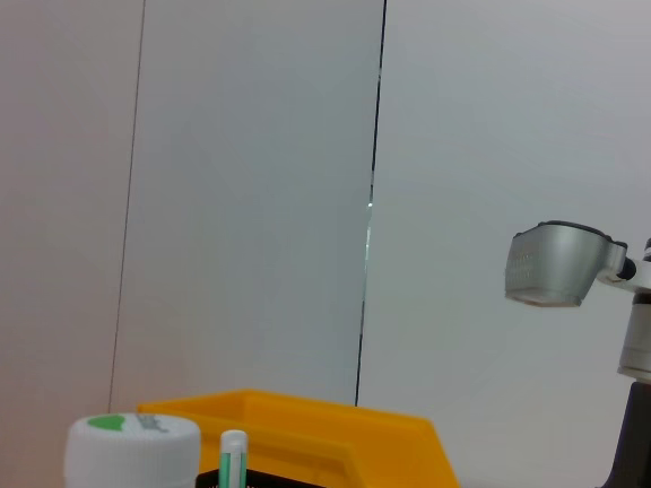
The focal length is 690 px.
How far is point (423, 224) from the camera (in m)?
0.867
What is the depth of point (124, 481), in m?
0.154
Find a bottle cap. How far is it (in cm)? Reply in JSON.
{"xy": [130, 446], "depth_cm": 15.3}
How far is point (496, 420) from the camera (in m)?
0.805
